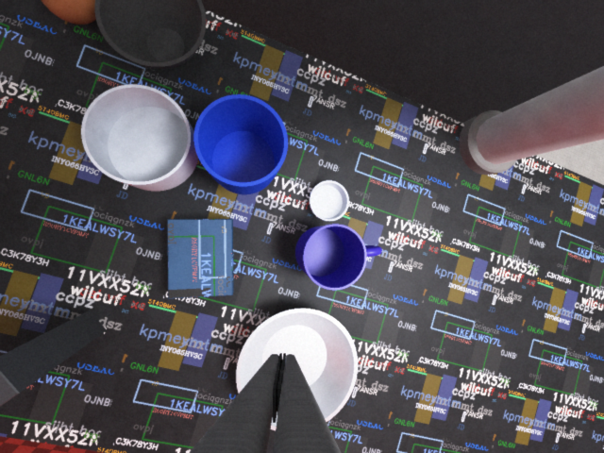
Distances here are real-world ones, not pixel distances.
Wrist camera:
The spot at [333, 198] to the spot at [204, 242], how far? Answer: 6.8 inches
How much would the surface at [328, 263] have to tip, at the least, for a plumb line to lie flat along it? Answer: 90°
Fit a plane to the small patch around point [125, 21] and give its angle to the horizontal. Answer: 59°
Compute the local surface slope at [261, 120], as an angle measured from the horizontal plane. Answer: 89°
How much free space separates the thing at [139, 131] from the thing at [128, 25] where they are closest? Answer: 0.8 inches
